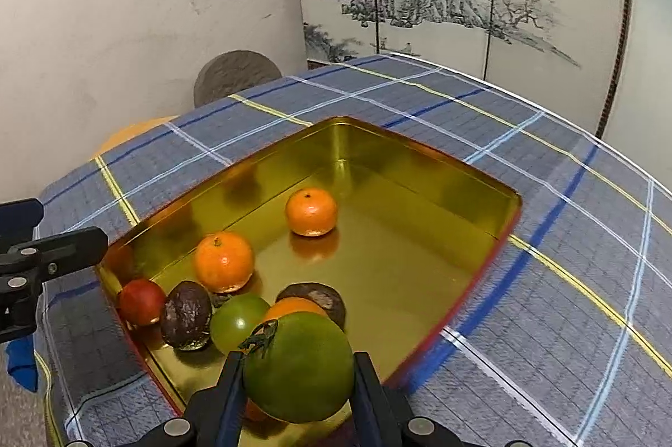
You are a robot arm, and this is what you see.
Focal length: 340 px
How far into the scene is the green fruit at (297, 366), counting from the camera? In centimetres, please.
about 9.7 centimetres

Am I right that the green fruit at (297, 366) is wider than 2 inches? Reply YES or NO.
NO

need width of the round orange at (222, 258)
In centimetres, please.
about 3.8 centimetres

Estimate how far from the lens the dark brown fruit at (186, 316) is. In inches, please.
about 7.3 inches

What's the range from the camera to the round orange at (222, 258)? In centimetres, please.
about 20.6 centimetres

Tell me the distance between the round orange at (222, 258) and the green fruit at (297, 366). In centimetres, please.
about 12.3 centimetres

